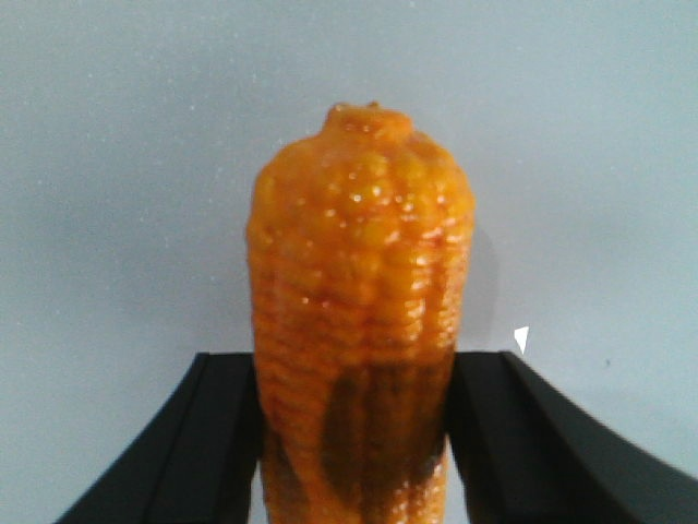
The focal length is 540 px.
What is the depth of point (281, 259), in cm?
9.1
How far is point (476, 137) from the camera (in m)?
0.13
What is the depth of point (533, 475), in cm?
8.2
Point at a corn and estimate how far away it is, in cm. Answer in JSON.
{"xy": [362, 218], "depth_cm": 8.7}
